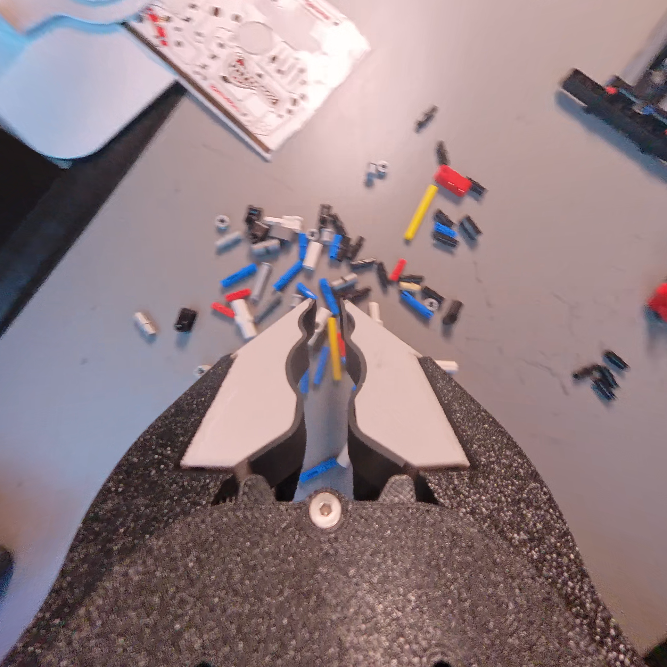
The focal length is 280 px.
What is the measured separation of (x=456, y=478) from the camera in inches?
2.43

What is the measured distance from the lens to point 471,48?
0.193 metres

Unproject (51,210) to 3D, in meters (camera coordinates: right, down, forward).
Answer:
(-0.176, -0.077, 0.175)

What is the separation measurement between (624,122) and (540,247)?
0.326 ft

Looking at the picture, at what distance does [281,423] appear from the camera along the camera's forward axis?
73mm

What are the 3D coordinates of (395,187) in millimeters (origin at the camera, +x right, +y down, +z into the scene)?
(41, -97, 186)

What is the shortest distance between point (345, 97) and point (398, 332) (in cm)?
16.1

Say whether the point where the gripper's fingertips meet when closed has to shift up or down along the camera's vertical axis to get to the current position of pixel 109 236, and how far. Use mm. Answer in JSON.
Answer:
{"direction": "up", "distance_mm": 47}

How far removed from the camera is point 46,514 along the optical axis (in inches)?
6.50

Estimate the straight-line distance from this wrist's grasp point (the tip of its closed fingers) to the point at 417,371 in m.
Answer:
0.073

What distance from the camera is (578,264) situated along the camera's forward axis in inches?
7.43

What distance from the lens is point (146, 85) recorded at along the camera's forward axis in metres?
0.179

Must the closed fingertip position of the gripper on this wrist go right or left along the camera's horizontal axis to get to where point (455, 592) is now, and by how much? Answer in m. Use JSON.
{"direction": "right", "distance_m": 0.018}

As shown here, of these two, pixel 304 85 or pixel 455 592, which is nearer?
pixel 455 592

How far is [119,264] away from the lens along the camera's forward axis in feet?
0.576

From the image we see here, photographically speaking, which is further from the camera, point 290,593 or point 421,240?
point 421,240

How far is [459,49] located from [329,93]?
0.096 m

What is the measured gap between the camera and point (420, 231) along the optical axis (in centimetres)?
18.6

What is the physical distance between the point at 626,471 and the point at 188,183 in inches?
13.43

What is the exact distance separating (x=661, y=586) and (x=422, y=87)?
0.363 metres

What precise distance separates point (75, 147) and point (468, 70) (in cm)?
26.2

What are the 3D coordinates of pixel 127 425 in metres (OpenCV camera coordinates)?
(-0.126, 0.056, 0.171)

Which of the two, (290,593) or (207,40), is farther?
(207,40)

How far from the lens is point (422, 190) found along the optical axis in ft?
0.614

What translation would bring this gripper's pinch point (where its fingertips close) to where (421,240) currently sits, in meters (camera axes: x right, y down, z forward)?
(0.058, -0.047, 0.033)
